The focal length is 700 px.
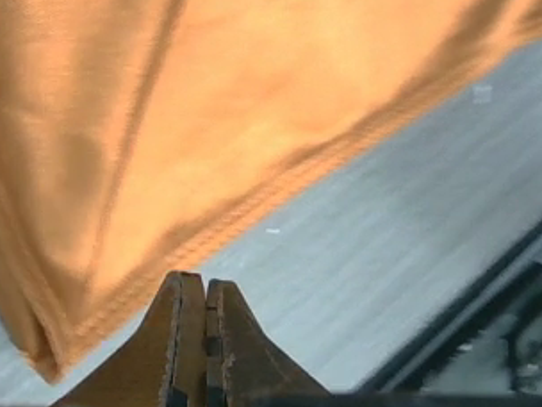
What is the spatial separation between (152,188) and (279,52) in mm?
55

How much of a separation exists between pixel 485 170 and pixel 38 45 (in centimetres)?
21.3

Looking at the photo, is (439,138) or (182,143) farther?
(439,138)

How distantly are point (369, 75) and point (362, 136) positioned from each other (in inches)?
0.86

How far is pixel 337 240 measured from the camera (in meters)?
0.265

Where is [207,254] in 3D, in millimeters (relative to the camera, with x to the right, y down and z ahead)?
(-20, 16, 220)

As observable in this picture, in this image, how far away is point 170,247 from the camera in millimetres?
206

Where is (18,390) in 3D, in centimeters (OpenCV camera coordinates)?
(-7.3, 5.4, 19.7)

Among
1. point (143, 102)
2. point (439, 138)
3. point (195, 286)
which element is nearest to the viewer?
point (195, 286)

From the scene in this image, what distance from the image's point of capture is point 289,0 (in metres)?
0.203

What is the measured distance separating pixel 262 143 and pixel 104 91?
58 millimetres

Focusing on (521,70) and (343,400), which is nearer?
(343,400)

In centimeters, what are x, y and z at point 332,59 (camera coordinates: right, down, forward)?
(1.9, -4.5, 22.3)

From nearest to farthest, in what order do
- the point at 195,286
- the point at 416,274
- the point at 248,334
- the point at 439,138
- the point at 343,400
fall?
the point at 343,400 < the point at 248,334 < the point at 195,286 < the point at 439,138 < the point at 416,274

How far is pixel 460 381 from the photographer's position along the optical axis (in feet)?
1.216

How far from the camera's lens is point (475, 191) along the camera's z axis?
12.35 inches

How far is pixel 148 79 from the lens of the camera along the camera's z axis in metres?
0.182

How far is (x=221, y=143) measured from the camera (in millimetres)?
206

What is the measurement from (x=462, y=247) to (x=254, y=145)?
0.147m

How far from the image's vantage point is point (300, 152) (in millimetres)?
230

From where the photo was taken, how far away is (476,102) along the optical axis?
0.946 ft

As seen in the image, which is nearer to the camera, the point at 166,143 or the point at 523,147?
the point at 166,143
